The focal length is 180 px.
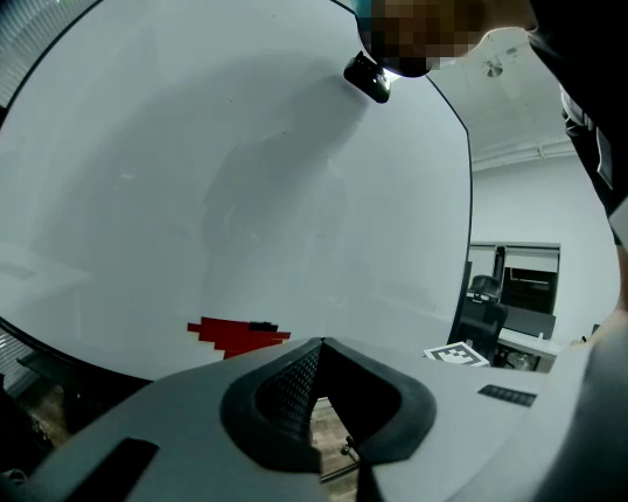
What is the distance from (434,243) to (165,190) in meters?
0.460

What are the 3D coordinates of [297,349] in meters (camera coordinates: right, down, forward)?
(-0.010, 0.055, 0.090)

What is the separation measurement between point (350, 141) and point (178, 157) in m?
0.218

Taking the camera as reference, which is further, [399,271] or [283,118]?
[399,271]

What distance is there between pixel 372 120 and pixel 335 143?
9.6cm

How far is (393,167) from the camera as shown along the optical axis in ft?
0.871

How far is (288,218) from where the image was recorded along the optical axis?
20.1 cm

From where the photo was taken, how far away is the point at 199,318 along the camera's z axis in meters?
0.167

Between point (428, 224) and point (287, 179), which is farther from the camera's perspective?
point (428, 224)

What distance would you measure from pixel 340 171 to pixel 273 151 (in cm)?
9.1

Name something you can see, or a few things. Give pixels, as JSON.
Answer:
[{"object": "black office chair", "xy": [485, 305]}]

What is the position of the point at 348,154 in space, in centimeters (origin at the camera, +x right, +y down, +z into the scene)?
(4.7, -13.6, 22.7)

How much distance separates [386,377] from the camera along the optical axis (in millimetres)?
59

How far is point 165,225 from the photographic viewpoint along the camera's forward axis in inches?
5.78

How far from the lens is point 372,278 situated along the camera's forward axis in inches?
10.49

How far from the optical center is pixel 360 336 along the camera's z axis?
27.0 centimetres

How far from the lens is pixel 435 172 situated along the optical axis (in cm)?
32.5

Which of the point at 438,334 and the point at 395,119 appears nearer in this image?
the point at 395,119
